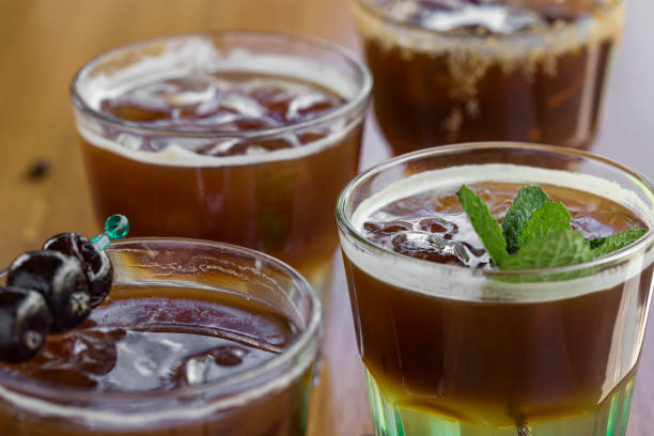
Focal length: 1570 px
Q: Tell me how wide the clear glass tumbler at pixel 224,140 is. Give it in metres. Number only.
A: 0.088
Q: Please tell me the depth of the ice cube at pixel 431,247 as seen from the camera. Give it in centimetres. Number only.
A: 39.5
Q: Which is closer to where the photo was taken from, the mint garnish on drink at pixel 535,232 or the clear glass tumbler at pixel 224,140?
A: mint garnish on drink
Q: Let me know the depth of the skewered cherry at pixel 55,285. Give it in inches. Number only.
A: 13.9
